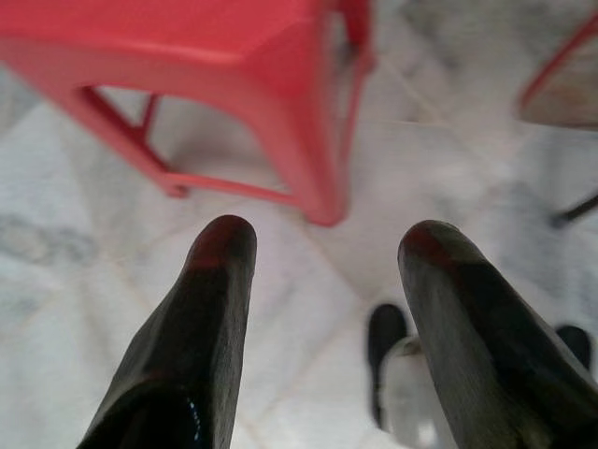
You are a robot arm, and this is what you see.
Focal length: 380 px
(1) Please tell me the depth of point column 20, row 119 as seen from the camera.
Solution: The depth is 798 mm.
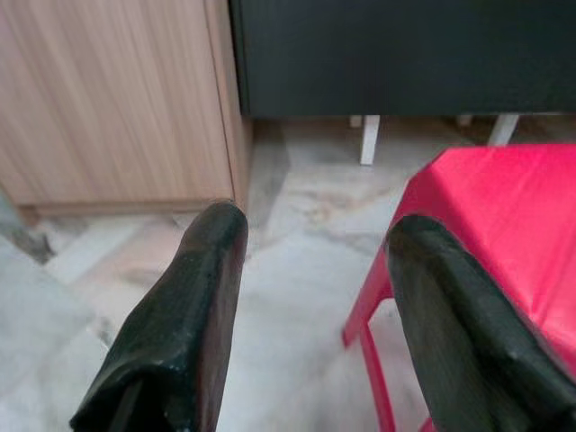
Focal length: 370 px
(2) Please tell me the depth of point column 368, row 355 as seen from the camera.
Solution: The depth is 582 mm.
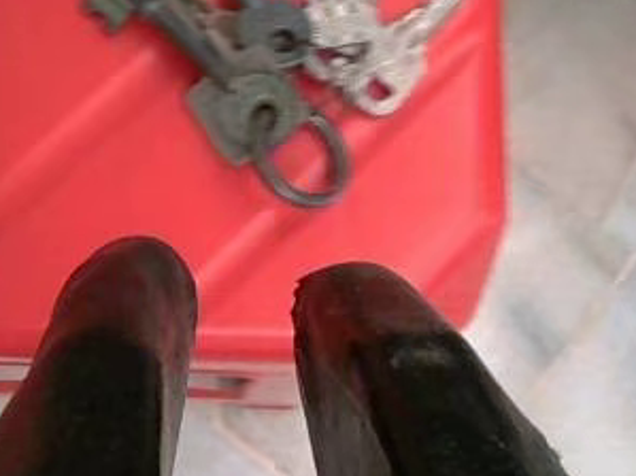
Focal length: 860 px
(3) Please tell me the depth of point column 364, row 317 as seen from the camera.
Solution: The depth is 80 mm.
